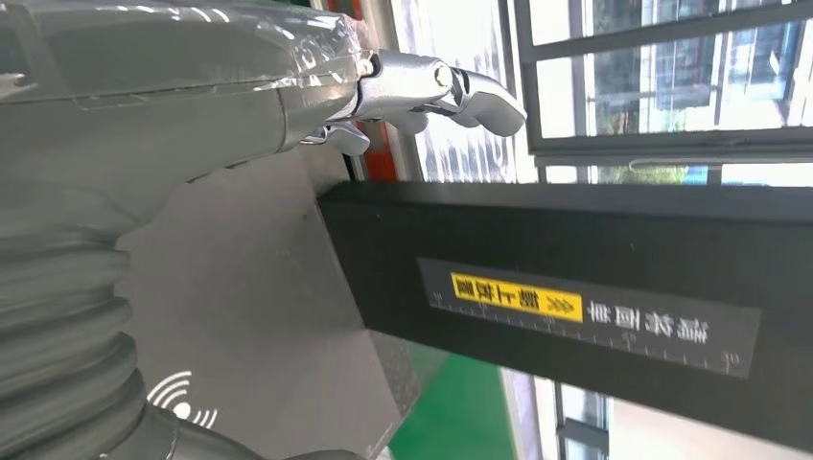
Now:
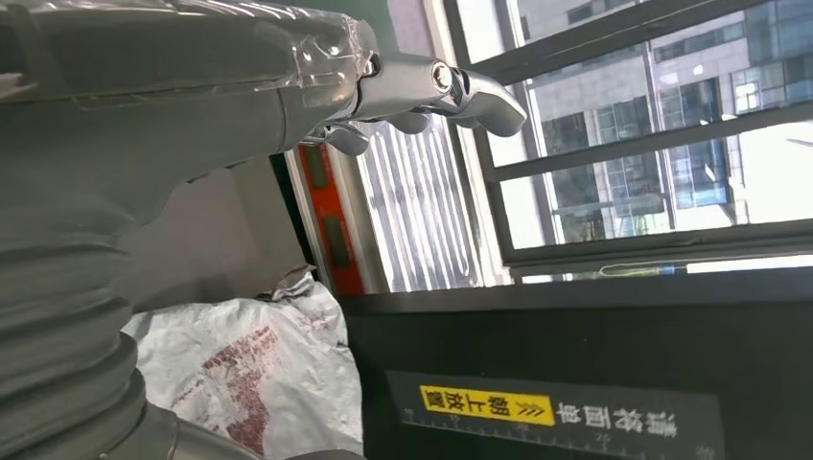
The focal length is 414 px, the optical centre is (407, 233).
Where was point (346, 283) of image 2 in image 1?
[378, 164]
